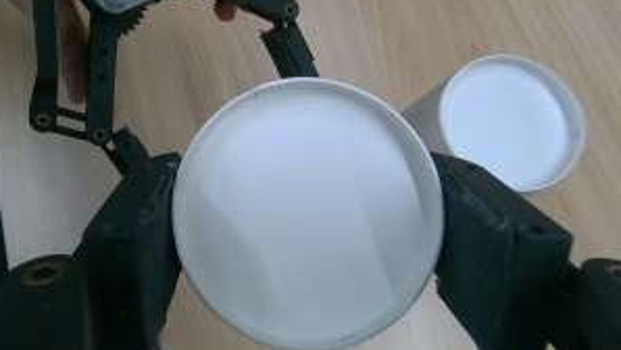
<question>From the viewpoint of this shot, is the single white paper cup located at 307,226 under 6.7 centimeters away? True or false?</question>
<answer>false</answer>
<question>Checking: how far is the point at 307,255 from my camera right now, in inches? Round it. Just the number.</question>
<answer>3</answer>
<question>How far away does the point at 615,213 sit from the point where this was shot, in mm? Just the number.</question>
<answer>360</answer>
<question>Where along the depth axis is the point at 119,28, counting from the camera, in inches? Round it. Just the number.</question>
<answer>7</answer>
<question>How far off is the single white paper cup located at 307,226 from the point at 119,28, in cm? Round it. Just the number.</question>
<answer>13</answer>
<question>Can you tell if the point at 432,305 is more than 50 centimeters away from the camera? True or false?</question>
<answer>false</answer>
